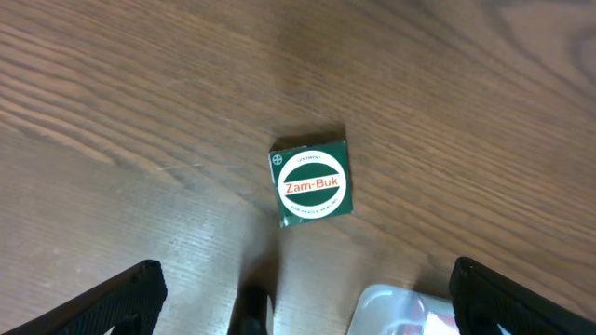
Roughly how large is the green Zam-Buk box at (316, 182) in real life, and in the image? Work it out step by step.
Actual size ≈ 6.2 cm
Opposite edges: (275, 189), (349, 178)
Apparent size = √((349 - 275)² + (189 - 178)²) = 75 px
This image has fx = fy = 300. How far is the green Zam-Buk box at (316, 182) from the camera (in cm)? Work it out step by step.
Depth = focal length × actual size / apparent size = 300 × 6.2 / 75 = 24.8 cm
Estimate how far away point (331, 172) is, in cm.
25.0
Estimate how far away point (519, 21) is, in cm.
27.4
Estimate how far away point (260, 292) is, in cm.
27.6
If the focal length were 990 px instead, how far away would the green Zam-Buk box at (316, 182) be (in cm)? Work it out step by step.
Depth = focal length × actual size / apparent size = 990 × 6.2 / 75 = 81.8 cm
